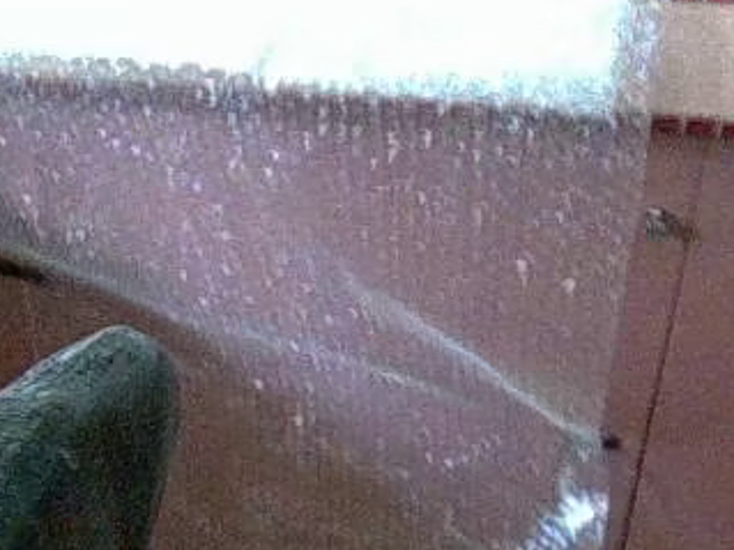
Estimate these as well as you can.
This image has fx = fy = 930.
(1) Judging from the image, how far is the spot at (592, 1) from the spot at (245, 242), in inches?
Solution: 10.5 inches
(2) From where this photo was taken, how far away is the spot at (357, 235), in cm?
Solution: 59.0 centimeters
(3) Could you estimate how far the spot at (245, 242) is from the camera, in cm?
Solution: 62.4 centimeters
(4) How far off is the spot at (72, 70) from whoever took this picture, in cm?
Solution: 56.7 centimeters
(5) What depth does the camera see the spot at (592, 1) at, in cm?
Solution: 50.5 centimeters
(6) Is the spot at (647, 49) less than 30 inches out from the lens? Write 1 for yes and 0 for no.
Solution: 1
